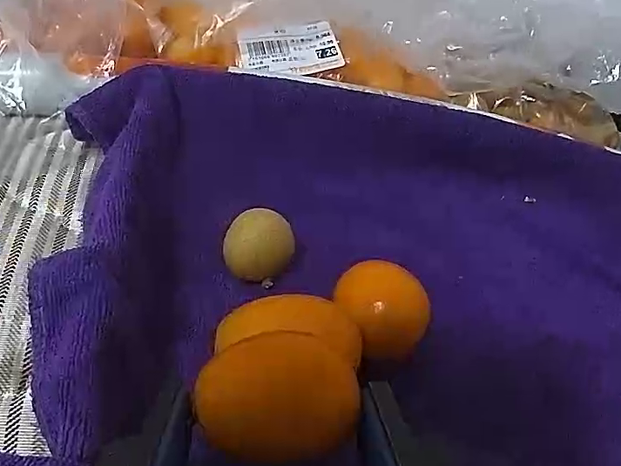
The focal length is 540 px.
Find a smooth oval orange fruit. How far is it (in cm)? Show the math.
Position in the image: (317, 317)
Edges: (223, 319), (361, 334)
Size in the image = √((361 - 223)² + (334 - 319)²) = 139 px
True size ≈ 3.9 cm
Depth = focal length · true size / size in the image = 540 · 3.9 / 139 = 15.2 cm
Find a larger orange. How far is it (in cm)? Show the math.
Position in the image: (390, 306)
Edges: (361, 262), (410, 352)
Size in the image = √((410 - 361)² + (352 - 262)²) = 102 px
True size ≈ 3.2 cm
Depth = focal length · true size / size in the image = 540 · 3.2 / 102 = 16.9 cm
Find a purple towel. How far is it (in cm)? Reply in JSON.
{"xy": [544, 246], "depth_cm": 23.9}
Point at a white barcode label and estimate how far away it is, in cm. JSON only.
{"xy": [293, 50], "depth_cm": 28.8}
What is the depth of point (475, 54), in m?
0.30
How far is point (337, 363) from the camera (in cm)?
11.1
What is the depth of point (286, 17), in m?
0.29
